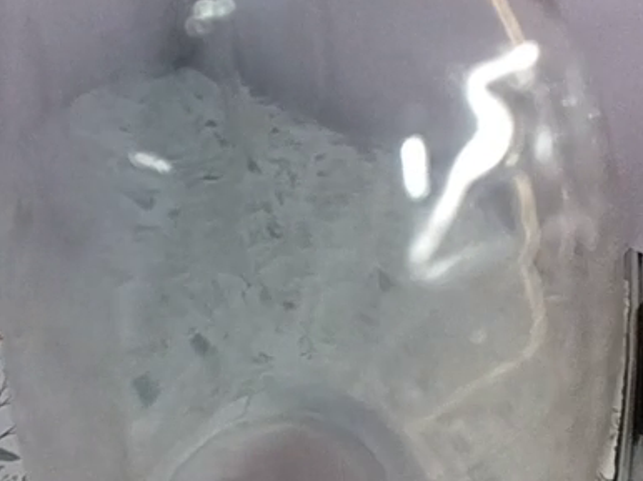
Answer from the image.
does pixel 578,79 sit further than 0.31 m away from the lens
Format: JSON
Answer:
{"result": true}
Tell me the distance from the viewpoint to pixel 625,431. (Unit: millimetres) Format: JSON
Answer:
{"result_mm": 450}
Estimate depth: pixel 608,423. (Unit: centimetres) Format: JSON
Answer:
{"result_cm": 44.9}
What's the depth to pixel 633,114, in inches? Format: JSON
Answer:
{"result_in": 23.6}
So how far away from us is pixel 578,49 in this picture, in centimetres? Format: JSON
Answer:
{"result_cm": 57.8}
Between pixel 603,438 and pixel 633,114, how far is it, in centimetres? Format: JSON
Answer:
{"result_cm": 38.1}
